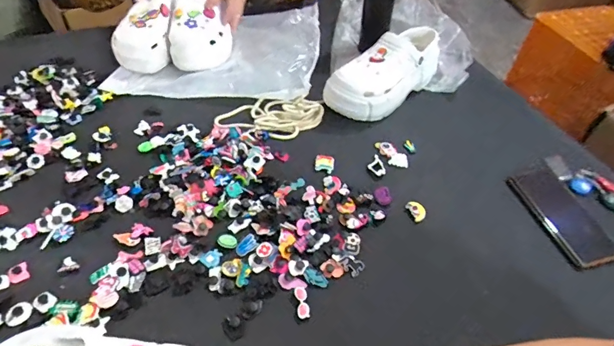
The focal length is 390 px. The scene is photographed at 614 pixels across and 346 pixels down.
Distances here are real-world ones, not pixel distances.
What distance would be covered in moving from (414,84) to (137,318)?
589 mm

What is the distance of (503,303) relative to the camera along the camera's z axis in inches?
20.87

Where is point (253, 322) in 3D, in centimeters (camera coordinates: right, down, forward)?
(-6.2, 17.3, 45.7)

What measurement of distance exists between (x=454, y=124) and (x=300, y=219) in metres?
0.413

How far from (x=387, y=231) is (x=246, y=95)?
374mm

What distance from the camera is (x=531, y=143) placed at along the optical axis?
70.2 centimetres

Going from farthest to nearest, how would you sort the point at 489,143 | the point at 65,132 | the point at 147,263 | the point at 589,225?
the point at 489,143 > the point at 65,132 > the point at 589,225 > the point at 147,263

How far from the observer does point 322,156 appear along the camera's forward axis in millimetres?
629

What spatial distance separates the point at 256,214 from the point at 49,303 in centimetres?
26.5

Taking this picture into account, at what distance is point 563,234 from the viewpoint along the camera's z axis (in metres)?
0.570

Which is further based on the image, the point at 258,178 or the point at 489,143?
the point at 489,143

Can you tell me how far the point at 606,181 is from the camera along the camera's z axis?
0.612 metres

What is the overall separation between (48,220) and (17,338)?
20.8 cm

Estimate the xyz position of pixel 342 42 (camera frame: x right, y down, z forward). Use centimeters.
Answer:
(8.0, -29.2, 88.4)

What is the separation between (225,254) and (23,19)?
7.026 ft

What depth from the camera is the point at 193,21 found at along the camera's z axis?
77.2cm

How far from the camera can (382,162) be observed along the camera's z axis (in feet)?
2.061

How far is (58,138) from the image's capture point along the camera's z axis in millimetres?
649

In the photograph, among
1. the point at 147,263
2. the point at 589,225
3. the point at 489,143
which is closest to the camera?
the point at 147,263

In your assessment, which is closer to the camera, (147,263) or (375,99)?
(147,263)

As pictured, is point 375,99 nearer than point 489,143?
Yes

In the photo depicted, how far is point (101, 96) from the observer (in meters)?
0.725

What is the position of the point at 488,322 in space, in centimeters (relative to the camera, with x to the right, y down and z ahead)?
(23.9, 19.6, 51.9)
